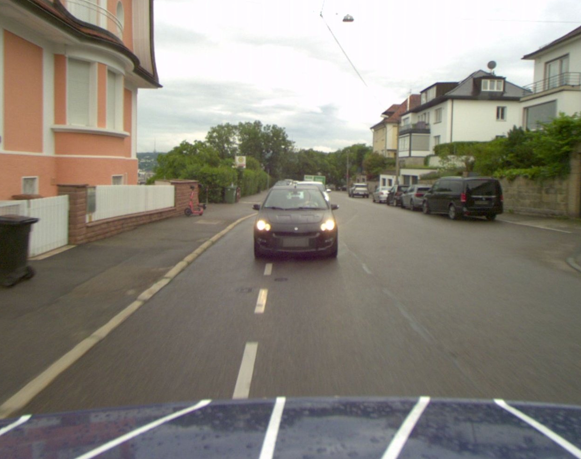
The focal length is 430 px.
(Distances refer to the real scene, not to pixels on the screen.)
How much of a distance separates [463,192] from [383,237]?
6.91 m

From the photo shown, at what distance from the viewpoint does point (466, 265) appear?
8850 mm

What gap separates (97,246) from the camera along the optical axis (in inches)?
377

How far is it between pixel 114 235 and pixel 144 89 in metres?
8.79

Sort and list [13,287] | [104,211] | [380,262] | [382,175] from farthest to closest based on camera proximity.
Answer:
1. [382,175]
2. [104,211]
3. [380,262]
4. [13,287]

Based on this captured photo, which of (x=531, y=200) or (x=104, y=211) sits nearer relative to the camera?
(x=104, y=211)

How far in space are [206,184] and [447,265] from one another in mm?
17831

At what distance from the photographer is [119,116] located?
13181 mm

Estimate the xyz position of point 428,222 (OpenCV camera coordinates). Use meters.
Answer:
(5.89, -0.37, 18.42)

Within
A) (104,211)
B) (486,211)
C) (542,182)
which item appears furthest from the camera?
(542,182)

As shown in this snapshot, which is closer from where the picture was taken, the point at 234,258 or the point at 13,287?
the point at 13,287

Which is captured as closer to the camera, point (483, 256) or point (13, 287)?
point (13, 287)

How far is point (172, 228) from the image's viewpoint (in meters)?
13.2

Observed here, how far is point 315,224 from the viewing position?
8661mm

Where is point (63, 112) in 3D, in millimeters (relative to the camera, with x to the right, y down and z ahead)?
(-6050, -3117, 10902)

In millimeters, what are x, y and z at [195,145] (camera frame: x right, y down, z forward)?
(-16638, -14748, 72307)

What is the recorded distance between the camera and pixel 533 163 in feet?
74.7

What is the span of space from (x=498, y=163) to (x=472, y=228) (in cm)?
1116

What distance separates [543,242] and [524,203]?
32.1 ft

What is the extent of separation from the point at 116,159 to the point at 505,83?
47.2 metres

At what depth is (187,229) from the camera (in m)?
13.5

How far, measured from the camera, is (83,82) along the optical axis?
11.4 metres

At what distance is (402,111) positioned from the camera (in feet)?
237
